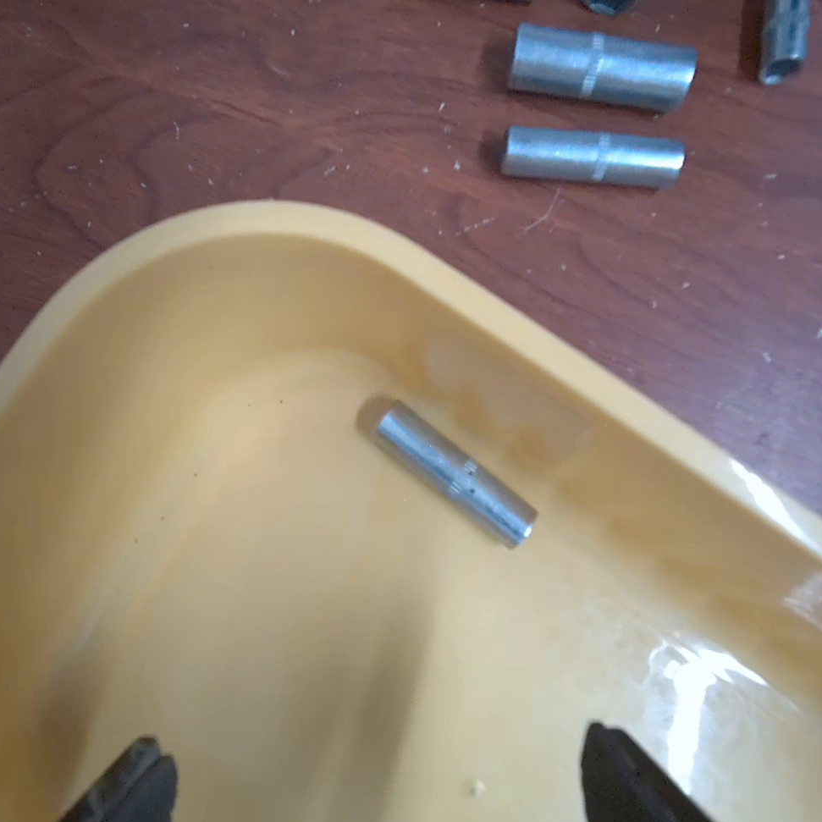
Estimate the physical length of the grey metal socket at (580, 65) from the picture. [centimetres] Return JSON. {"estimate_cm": 4.8}
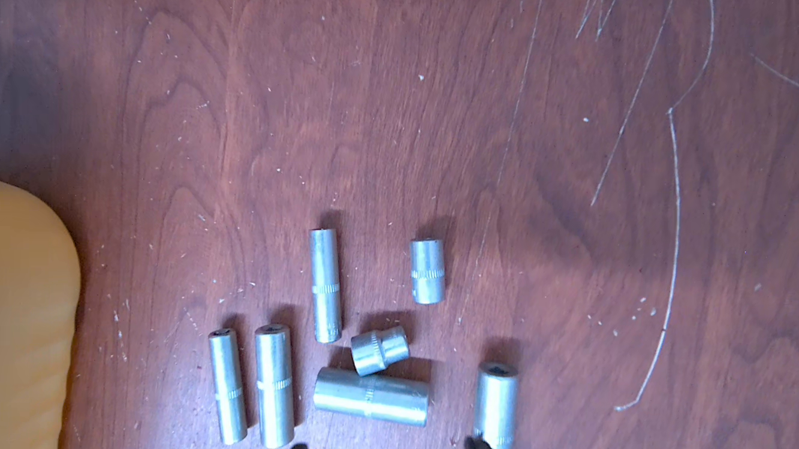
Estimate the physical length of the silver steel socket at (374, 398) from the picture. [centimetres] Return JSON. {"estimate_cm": 4.7}
